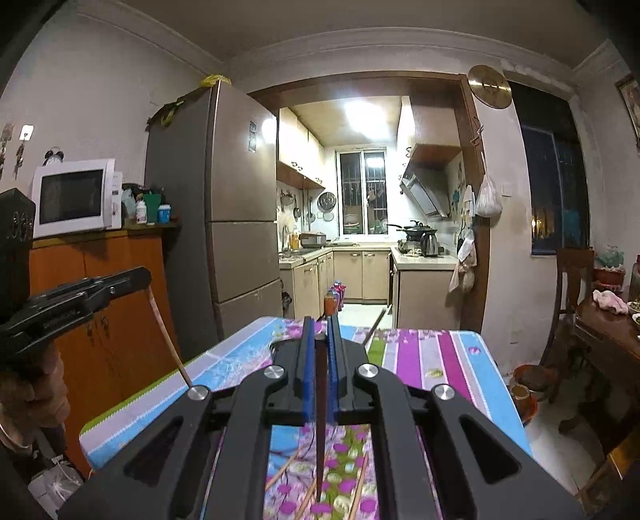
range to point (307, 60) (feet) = 4
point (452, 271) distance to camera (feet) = 5
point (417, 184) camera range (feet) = 8
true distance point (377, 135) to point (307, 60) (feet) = 6
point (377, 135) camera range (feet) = 10
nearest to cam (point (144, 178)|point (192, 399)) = point (192, 399)
